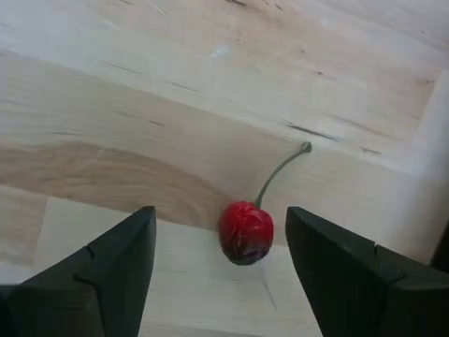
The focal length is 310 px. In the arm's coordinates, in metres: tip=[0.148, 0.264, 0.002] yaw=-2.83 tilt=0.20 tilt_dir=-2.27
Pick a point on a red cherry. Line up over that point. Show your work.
Red cherry: at (246, 227)
Going straight down, the gripper lands at: (222, 207)
Gap right in the image ≈ 0.007 m
Gap up in the image ≈ -0.005 m
Image right, in the arm's axes = (cos(yaw), sin(yaw)) = (cos(-2.83), sin(-2.83)) = (-0.952, -0.307)
Image up, in the arm's axes = (-sin(yaw), cos(yaw)) = (0.307, -0.952)
Move = gap right · image right + gap up · image up = 0.007 · (-0.952, -0.307) + (-0.005) · (0.307, -0.952) = (-0.008, 0.003) m
Goal = tip + move = (0.148, 0.264) + (-0.008, 0.003) = (0.140, 0.267) m
Distance to move = √((-0.008)² + 0.003²) = 0.009 m
Lined up already (within 0.02 m)? 0.009 < 0.02, so yes
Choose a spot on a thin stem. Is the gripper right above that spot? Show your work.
Thin stem: at (307, 146)
Going straight down, the gripper lands at: (222, 207)
Gap right in the image ≈ 0.037 m
Gap up in the image ≈ 0.023 m
Image right, in the arm's axes = (cos(yaw), sin(yaw)) = (cos(-2.83), sin(-2.83)) = (-0.952, -0.307)
Image up, in the arm's axes = (-sin(yaw), cos(yaw)) = (0.307, -0.952)
Move = gap right · image right + gap up · image up = 0.037 · (-0.952, -0.307) + 0.023 · (0.307, -0.952) = (-0.028, -0.033) m
Goal = tip + move = (0.148, 0.264) + (-0.028, -0.033) = (0.120, 0.231) m
Distance to move = √((-0.028)² + (-0.033)²) = 0.043 m
Lined up (within 0.02 m)? 0.043 ≥ 0.02, so no
